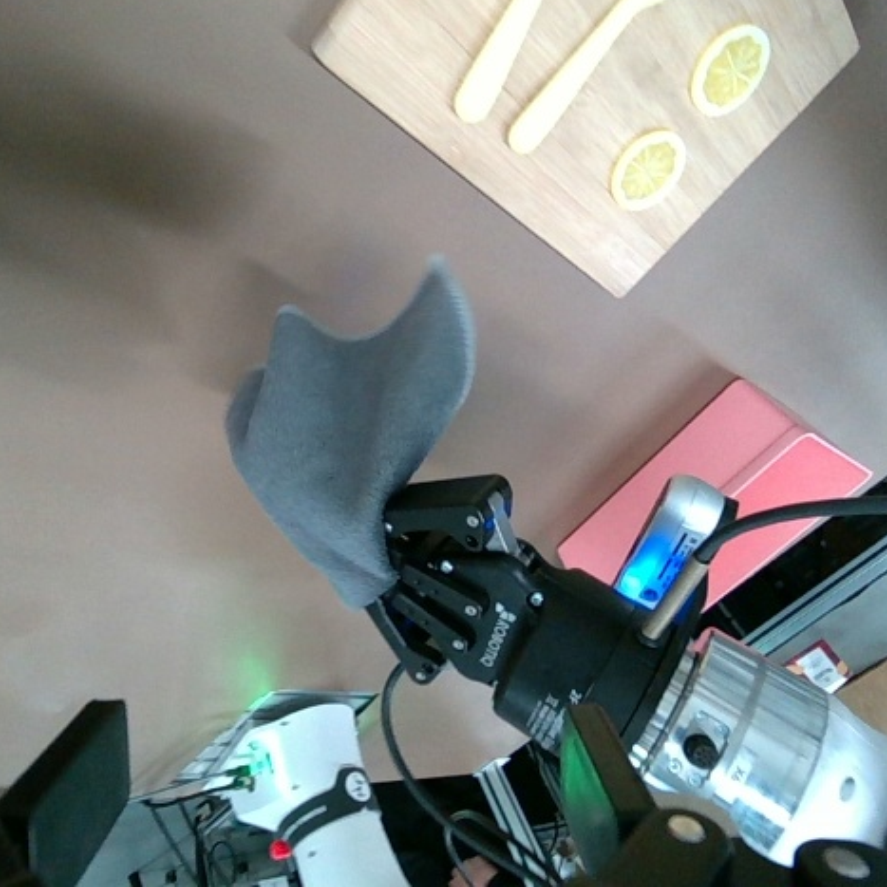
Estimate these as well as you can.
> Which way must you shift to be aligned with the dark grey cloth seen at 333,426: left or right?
left
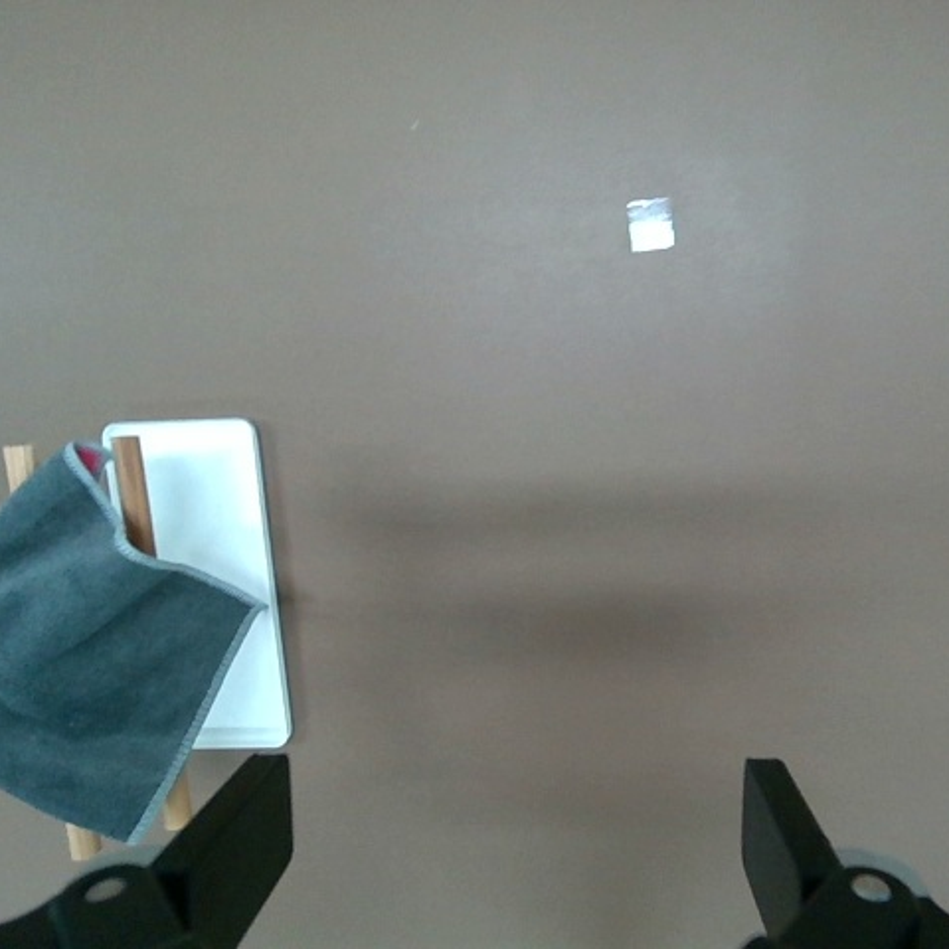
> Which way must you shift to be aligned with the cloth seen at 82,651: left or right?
left
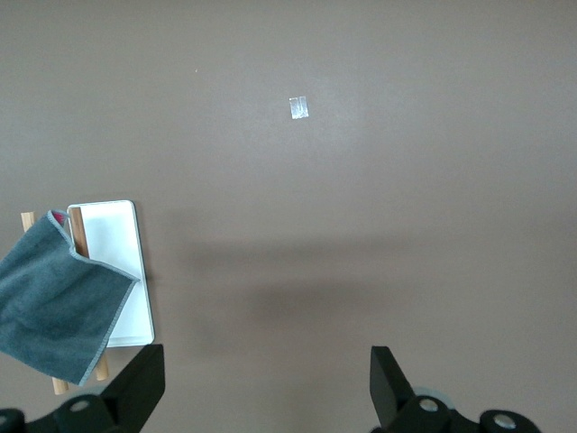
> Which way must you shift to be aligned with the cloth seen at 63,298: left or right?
left
